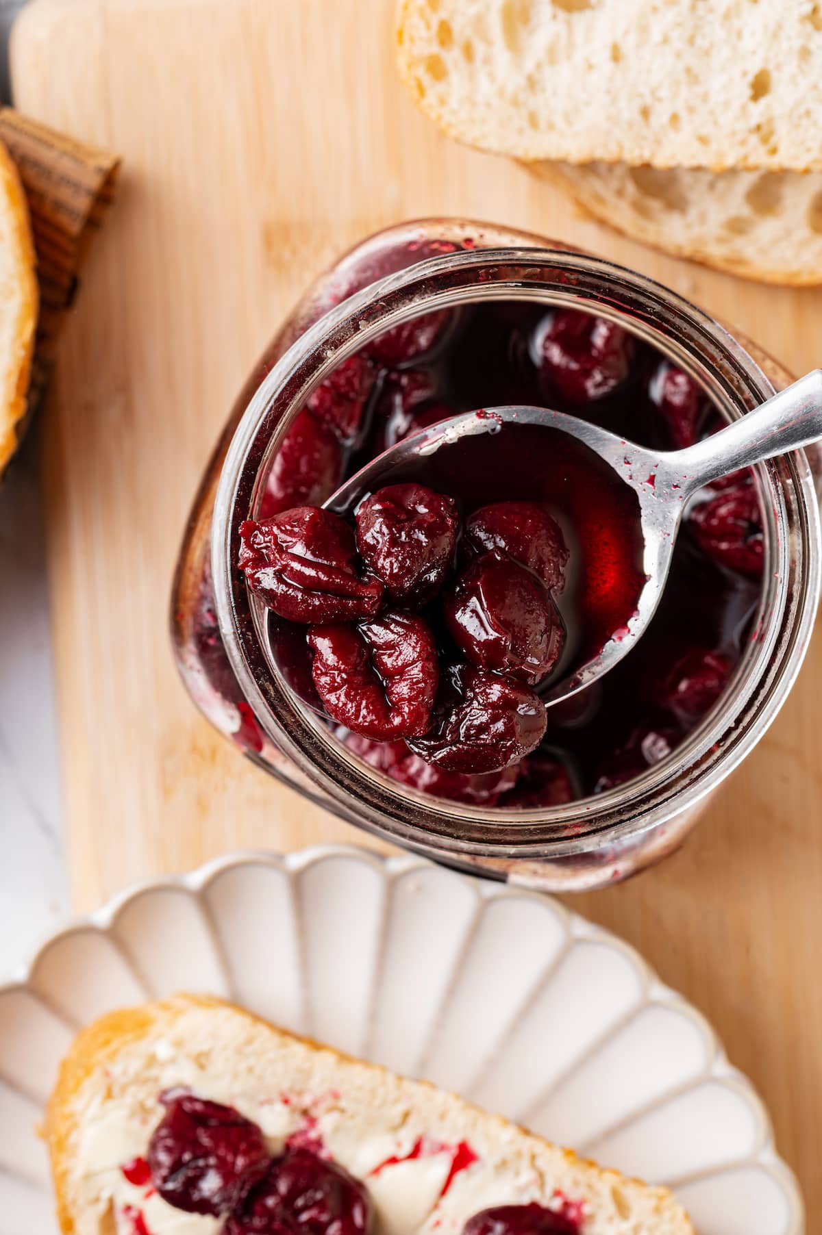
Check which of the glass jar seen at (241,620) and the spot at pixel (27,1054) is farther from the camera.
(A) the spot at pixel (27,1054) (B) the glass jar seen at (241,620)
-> (A)
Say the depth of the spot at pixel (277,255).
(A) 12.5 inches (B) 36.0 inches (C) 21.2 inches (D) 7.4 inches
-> (A)
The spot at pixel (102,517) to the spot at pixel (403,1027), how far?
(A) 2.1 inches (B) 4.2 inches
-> (B)
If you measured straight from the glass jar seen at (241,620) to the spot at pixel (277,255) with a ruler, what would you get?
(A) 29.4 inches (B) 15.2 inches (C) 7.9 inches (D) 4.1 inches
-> (D)
